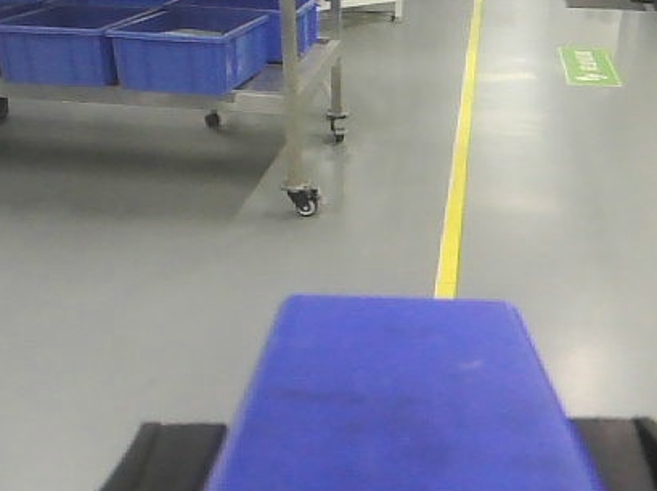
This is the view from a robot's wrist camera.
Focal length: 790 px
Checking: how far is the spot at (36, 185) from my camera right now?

279 cm or so.

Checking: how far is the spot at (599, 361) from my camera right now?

176 cm or so.

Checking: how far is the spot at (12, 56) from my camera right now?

242 cm or so.

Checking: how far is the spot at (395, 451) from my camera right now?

8 cm or so.

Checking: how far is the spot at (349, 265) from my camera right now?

220 cm or so.

